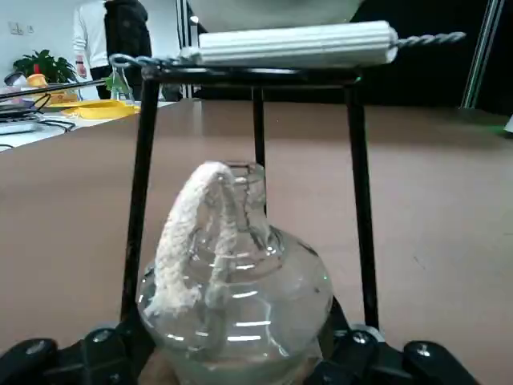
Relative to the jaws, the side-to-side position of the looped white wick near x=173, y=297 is 0.7 inches left.
